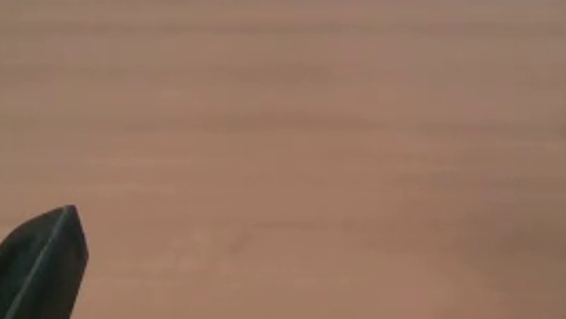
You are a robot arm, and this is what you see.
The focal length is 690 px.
How far into the scene is point (516, 108), counting from the camera in m? Answer in JSON.
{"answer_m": 0.631}
Tell me how far it is between point (131, 43) and point (172, 233). Measure in m. Answer in JSON.
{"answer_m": 0.343}
Tell me how far it is between point (516, 108) and point (526, 41). Measure in m. Answer in JSON.
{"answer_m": 0.164}
Relative to the camera, is point (351, 146) farther off than point (338, 305)? Answer in JSON.
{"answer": true}
